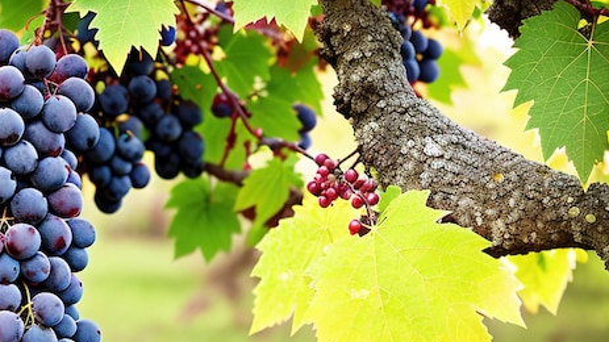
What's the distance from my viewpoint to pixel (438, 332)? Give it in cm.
62.0 cm
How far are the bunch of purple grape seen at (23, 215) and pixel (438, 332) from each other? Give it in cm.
21.5 cm
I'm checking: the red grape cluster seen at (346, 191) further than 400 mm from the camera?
Yes
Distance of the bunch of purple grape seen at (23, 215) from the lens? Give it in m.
0.617 m
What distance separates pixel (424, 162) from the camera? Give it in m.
0.675 m
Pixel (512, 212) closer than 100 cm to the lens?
Yes
